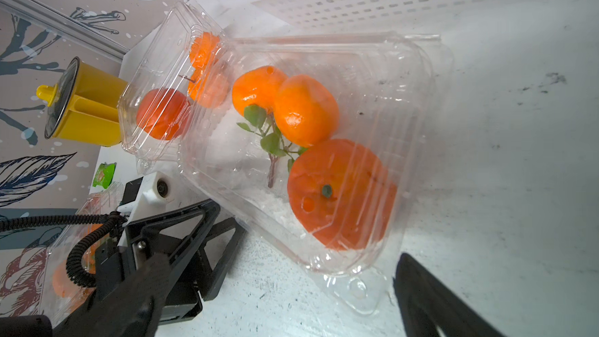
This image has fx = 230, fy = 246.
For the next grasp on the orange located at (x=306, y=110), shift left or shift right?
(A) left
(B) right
B
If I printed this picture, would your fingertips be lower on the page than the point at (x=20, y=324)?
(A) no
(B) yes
A
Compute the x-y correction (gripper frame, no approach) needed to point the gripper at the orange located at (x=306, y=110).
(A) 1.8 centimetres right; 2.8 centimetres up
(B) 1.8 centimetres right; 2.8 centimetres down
A
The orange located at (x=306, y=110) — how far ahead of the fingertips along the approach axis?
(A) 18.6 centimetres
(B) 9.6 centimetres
B
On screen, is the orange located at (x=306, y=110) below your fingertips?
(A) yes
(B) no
B
